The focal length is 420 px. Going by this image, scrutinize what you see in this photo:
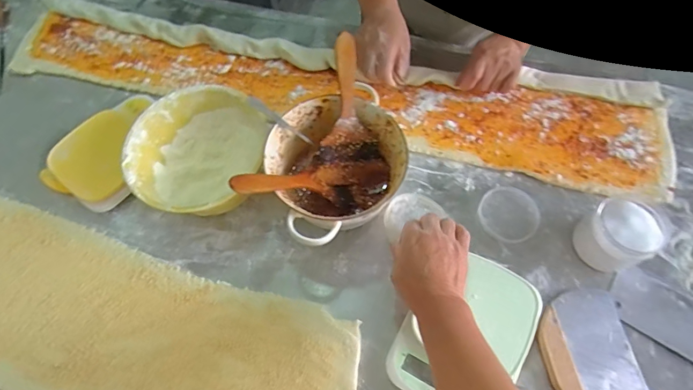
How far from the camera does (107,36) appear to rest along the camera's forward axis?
31.54 inches

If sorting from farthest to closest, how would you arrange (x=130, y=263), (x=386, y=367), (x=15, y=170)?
(x=15, y=170) → (x=130, y=263) → (x=386, y=367)

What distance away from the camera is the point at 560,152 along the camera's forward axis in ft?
2.14

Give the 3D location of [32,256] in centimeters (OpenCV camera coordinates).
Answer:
(-46.6, 9.2, 61.9)

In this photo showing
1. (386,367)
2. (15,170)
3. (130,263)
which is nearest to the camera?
(386,367)

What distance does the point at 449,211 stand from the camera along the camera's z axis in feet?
2.07

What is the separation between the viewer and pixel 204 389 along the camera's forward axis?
20.94 inches

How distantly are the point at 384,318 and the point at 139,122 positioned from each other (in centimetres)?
45.2

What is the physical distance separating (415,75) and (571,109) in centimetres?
25.9

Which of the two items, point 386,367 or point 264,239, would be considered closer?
point 386,367

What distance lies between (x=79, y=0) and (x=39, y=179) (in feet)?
1.27

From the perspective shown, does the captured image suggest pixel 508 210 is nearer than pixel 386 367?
No

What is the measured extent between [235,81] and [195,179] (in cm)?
19.9

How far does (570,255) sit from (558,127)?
209mm

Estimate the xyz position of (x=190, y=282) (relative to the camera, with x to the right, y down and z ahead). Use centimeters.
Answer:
(-22.1, 12.4, 59.1)

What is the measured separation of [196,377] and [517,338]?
407 millimetres

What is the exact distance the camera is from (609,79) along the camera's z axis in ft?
2.28

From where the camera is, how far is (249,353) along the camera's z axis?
21.61 inches

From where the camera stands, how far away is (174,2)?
84.0 cm

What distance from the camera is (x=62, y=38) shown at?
803 mm

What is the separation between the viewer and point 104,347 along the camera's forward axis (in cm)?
55.8

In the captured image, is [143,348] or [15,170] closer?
[143,348]

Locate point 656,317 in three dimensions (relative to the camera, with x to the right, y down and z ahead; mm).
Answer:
(404, 159, 552)
